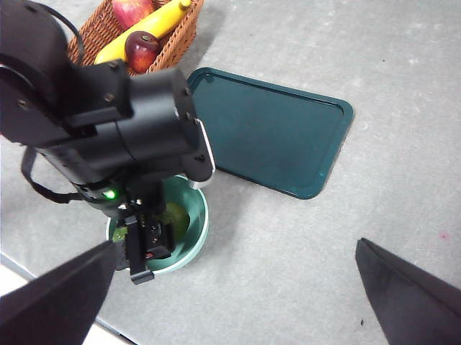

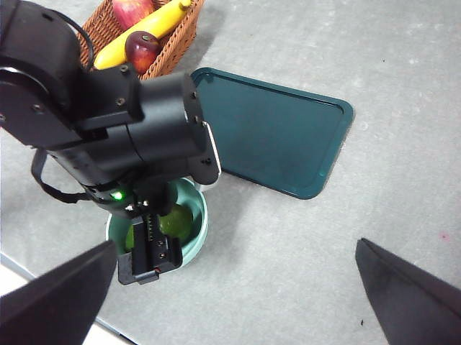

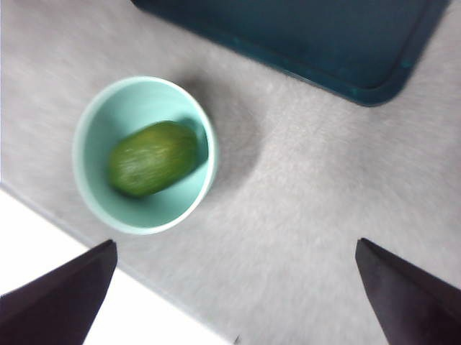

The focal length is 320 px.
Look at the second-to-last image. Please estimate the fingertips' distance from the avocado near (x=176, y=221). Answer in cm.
25.8
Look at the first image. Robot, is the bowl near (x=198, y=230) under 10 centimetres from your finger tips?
no
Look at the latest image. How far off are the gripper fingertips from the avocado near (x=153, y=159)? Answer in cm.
15.4
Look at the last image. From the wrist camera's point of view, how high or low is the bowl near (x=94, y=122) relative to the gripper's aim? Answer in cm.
up 1.3
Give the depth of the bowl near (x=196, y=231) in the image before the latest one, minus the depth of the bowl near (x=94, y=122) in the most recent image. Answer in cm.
12.4
